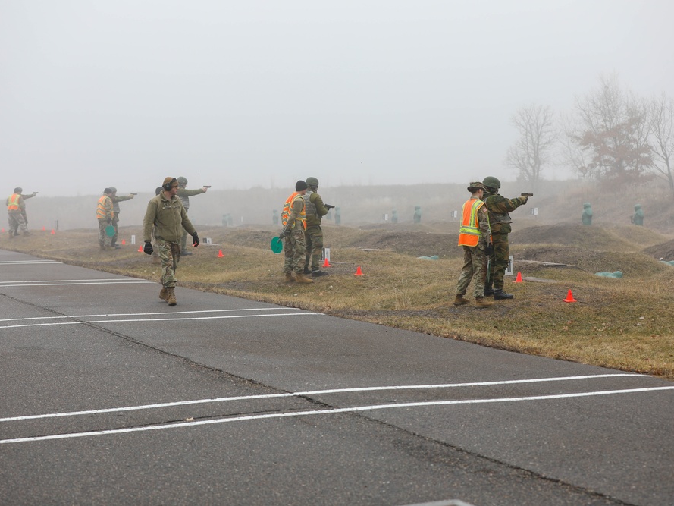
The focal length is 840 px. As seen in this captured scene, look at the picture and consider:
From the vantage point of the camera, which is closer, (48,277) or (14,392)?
(14,392)

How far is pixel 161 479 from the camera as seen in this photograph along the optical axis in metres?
5.54

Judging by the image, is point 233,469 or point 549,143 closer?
point 233,469

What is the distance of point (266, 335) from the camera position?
12.0 m

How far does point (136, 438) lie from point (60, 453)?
616 mm

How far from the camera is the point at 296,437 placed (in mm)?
6590

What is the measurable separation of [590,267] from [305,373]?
56.7 ft

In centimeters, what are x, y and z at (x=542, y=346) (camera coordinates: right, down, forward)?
(293, 133, 1201)

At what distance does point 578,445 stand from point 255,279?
16050mm

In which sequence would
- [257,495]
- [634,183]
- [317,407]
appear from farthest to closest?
1. [634,183]
2. [317,407]
3. [257,495]

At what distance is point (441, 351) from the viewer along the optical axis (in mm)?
10999

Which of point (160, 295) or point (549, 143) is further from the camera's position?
point (549, 143)

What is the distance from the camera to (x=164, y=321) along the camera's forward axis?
43.9 ft

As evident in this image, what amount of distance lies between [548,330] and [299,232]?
25.0 ft

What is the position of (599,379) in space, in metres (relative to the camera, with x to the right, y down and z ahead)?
(2.91, 1.40, 9.34)

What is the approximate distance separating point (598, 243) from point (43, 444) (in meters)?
29.9

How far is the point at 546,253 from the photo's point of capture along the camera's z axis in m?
26.5

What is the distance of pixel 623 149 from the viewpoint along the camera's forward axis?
224 ft

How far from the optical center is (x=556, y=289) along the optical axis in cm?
1642

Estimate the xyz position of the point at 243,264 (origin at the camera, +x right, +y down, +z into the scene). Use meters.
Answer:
(-2.92, 0.36, 26.39)

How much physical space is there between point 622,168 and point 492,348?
6141 cm

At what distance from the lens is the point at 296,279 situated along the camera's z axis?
20.7 m

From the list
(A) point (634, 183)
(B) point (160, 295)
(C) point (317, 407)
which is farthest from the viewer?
(A) point (634, 183)
